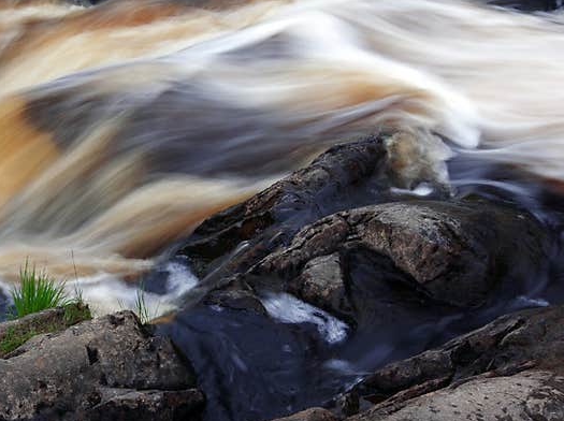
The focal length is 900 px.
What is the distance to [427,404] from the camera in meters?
3.21

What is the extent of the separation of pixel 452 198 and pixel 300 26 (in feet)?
13.0

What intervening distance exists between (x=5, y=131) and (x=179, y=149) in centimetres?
173

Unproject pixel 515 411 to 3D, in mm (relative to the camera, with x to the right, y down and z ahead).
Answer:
(787, 683, 3122)

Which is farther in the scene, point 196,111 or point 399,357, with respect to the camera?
point 196,111

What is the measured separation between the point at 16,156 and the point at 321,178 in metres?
2.91

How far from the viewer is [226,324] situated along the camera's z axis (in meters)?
4.30

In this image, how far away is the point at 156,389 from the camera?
12.6 feet

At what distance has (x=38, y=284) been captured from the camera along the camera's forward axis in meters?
4.71

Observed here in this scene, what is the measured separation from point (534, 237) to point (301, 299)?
4.67ft

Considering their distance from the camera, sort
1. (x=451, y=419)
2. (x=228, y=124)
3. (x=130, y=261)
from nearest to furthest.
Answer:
(x=451, y=419) < (x=130, y=261) < (x=228, y=124)

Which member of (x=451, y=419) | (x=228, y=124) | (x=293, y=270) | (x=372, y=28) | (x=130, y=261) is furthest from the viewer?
(x=372, y=28)

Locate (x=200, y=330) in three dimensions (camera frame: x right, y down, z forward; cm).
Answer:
(-39, 57, 428)

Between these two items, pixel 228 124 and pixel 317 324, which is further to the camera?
pixel 228 124

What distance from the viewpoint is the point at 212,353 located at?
4.17m

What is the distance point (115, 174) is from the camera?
6422mm

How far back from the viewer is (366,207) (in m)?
4.67

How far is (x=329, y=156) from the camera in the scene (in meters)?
5.54

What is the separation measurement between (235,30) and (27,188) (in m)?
3.44

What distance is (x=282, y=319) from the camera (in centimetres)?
430

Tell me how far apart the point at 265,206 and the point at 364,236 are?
0.87 metres

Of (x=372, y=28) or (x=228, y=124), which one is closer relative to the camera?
(x=228, y=124)

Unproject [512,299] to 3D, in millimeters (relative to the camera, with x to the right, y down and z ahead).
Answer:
(1137, 437, 4541)
